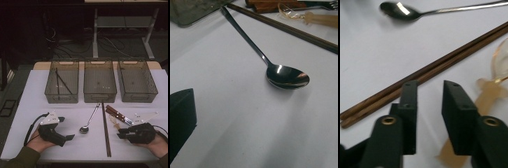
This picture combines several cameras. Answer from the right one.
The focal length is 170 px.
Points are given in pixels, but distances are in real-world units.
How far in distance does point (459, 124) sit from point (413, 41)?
0.460 ft

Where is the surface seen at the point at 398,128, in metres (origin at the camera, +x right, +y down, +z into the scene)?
(-0.010, 0.017, 0.066)

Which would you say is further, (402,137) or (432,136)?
(432,136)

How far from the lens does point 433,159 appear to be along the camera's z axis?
128 millimetres

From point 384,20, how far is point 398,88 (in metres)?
0.11

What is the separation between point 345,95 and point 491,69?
14.4 centimetres

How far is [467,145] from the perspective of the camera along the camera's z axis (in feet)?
0.24

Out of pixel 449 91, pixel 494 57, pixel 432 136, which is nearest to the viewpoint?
pixel 449 91

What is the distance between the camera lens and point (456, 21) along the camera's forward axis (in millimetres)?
200

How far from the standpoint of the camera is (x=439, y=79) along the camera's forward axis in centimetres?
16.4

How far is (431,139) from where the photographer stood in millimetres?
136

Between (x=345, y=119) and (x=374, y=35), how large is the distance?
0.11m

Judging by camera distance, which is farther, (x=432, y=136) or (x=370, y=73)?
(x=370, y=73)

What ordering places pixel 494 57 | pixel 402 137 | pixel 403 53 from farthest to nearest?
pixel 403 53, pixel 494 57, pixel 402 137

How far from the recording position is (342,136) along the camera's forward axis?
146 mm

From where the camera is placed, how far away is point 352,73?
181 mm

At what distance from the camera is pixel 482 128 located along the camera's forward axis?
65 millimetres

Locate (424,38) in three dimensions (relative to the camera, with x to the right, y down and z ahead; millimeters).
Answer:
(1, -53, 193)

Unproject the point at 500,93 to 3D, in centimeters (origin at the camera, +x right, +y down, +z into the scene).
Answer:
(6.1, 0.7, 14.0)

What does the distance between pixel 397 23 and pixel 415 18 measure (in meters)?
0.02

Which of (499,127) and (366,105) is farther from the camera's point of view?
(366,105)

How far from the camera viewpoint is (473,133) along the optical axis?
7.1 centimetres
